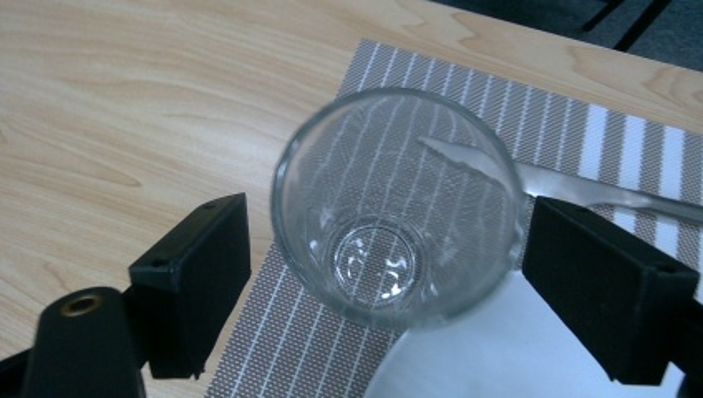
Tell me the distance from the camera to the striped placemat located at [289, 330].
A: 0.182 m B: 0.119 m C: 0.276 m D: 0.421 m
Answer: A
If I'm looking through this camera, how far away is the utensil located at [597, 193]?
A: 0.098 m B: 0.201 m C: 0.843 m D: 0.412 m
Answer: B
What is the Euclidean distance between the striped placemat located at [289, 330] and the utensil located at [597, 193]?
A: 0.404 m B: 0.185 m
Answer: B
